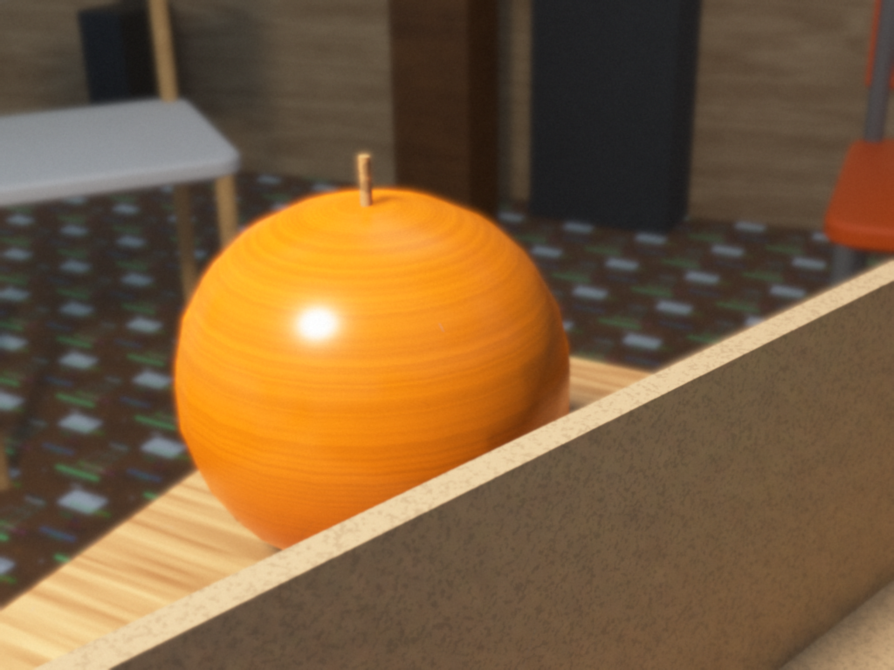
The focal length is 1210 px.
pixel x=875, y=419 depth value = 22 cm.
depth at pixel x=242, y=68 = 317 cm.
pixel x=70, y=6 vs pixel x=718, y=655 nearer camera = Pixel x=718, y=655.
depth margin pixel x=346, y=474 over pixel x=436, y=668 = 7 cm.
camera-to-pixel x=333, y=96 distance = 310 cm.
point-to-point distance pixel x=242, y=68–pixel x=346, y=474 = 308 cm.
